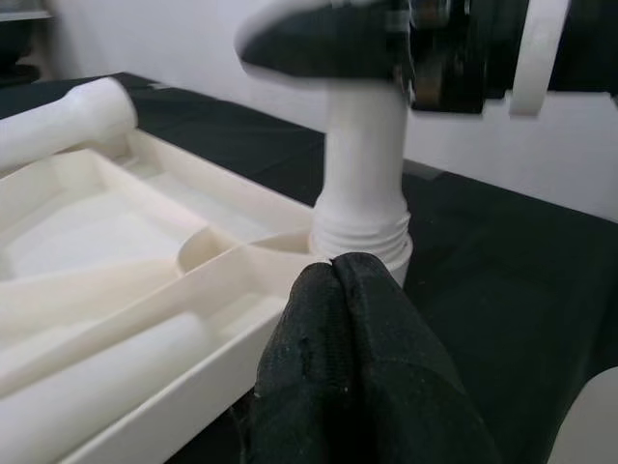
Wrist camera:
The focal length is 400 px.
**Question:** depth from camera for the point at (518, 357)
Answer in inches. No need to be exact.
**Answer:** 8

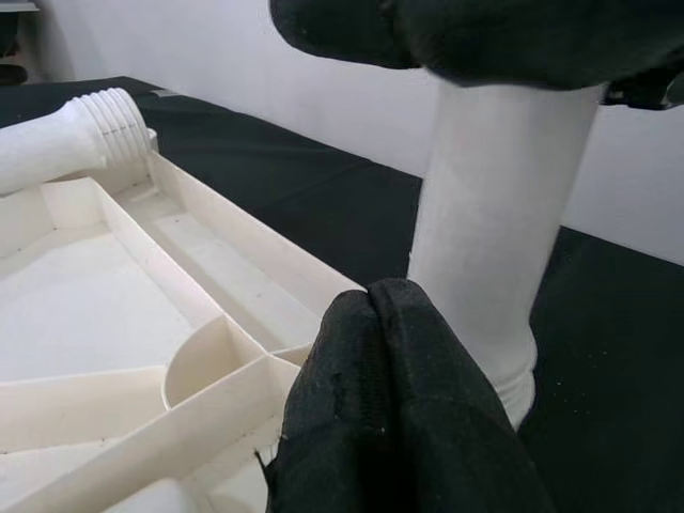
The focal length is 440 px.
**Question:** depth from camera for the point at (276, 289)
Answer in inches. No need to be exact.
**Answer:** 10

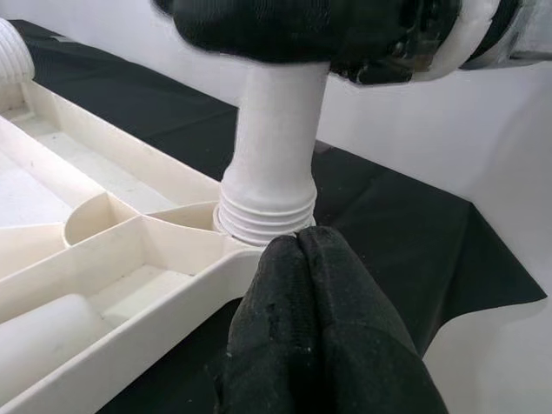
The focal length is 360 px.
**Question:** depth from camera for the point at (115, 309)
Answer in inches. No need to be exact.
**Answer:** 6

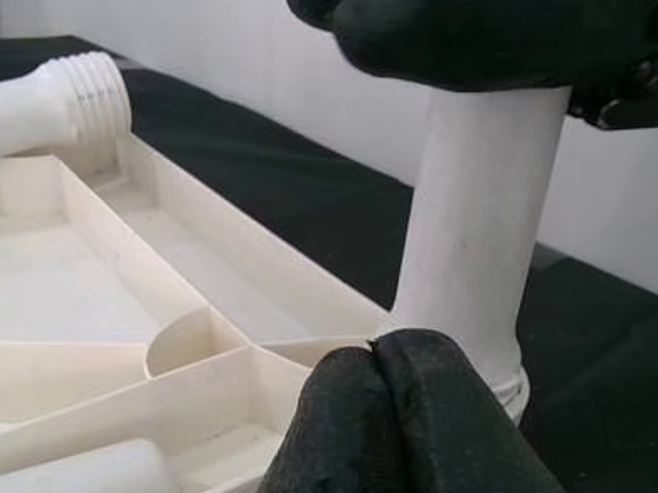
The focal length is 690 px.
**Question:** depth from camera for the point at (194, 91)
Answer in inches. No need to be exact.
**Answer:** 28

